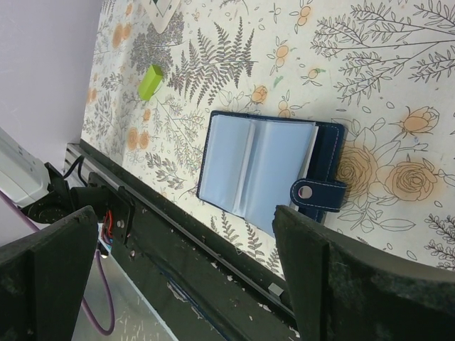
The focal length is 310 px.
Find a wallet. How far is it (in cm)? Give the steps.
Position in the image: (271, 155)
Edge pixels: (267, 232), (279, 118)
Size in pixels = √((279 - 267)² + (232 - 118)²) = 115 px
True size ≈ 10.0 cm
Depth = focal length × true size / size in pixels = 310 × 10.0 / 115 = 27.0 cm
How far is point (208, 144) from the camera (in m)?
0.345
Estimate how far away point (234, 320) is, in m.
0.314
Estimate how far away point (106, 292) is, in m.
0.542
